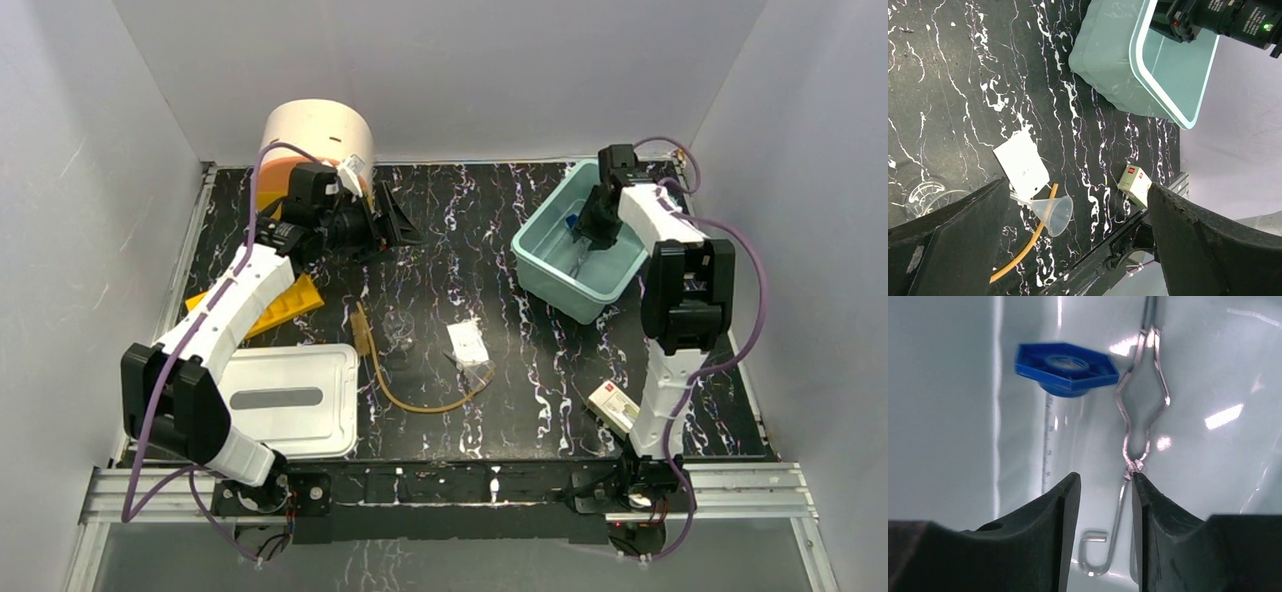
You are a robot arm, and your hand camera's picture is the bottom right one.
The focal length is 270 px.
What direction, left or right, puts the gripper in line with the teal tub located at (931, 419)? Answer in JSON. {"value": "left"}
